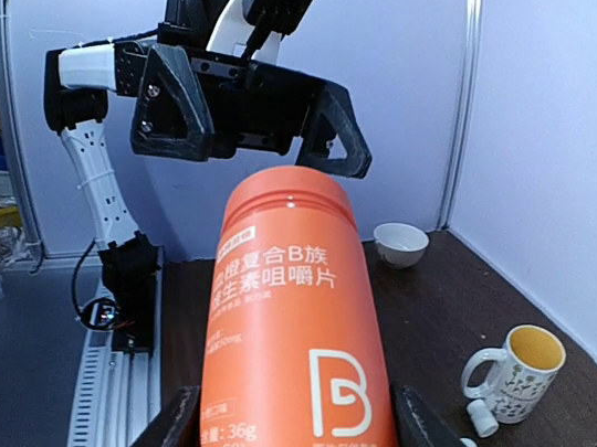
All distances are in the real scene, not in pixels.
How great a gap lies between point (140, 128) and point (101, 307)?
1.711 ft

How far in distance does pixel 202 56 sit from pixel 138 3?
49.7 cm

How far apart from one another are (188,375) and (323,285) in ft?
1.583

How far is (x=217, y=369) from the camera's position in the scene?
8.3 centimetres

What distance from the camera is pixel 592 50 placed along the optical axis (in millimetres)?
477

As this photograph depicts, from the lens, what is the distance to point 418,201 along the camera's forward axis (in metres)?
0.945

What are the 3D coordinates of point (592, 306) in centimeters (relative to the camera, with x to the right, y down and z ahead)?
(55.0, 16.2, 54.4)

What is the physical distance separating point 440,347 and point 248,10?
1.842 feet

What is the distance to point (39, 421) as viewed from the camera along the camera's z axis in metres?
0.377

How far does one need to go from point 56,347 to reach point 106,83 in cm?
42.4

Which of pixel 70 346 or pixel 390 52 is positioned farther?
pixel 390 52

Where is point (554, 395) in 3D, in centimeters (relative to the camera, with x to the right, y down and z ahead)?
(40.0, 27.4, 45.2)

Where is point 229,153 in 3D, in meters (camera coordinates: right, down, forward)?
(-0.047, -0.047, 0.247)

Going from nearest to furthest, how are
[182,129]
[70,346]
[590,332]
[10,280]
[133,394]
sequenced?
[182,129]
[133,394]
[70,346]
[590,332]
[10,280]

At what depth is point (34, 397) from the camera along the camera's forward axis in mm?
408

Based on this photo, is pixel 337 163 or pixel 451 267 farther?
pixel 451 267

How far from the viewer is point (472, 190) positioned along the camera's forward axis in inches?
34.39

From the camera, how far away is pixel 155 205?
0.752m

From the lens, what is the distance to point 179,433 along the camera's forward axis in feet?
0.233

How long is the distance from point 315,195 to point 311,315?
0.046 m

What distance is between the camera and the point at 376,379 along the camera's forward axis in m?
0.083

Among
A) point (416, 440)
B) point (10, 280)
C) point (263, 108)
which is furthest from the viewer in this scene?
point (10, 280)

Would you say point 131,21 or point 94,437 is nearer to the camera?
point 94,437
